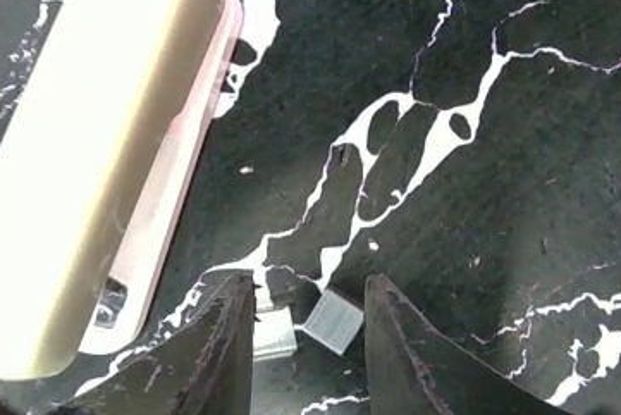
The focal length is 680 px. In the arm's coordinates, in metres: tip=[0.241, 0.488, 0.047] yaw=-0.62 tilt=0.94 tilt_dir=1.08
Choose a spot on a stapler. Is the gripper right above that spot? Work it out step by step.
Stapler: at (78, 207)
Going straight down, the gripper lands at: (333, 287)
Error right in the picture ≈ -0.044 m
Error up in the picture ≈ 0.019 m
Picture right, in the arm's axes = (cos(yaw), sin(yaw)) = (cos(-0.62), sin(-0.62)) = (0.814, -0.581)
Picture up, in the arm's axes = (-sin(yaw), cos(yaw)) = (0.581, 0.814)
Move = error right × picture right + error up × picture up = -0.044 × (0.814, -0.581) + 0.019 × (0.581, 0.814) = (-0.025, 0.041) m
Target = tip + move = (0.241, 0.488) + (-0.025, 0.041) = (0.216, 0.529) m
Distance to move = √((-0.025)² + 0.041²) = 0.048 m
Lined up (within 0.02 m)? 0.048 ≥ 0.02, so no
